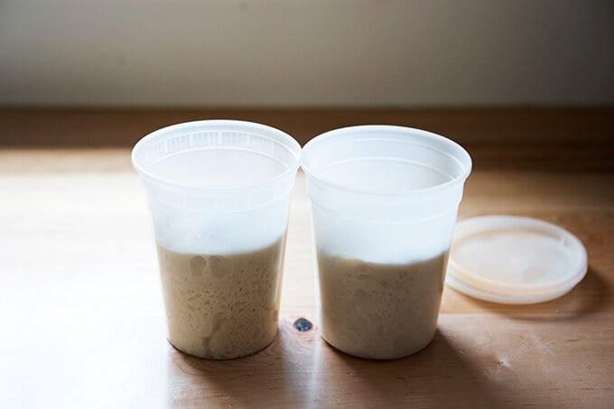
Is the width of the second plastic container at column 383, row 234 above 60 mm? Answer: yes
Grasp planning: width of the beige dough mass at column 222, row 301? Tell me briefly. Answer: About 82 mm, judging by the image.
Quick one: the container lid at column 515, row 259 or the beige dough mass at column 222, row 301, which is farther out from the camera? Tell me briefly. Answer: Farther: the container lid
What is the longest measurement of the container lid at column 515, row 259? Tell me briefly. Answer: About 114 mm.
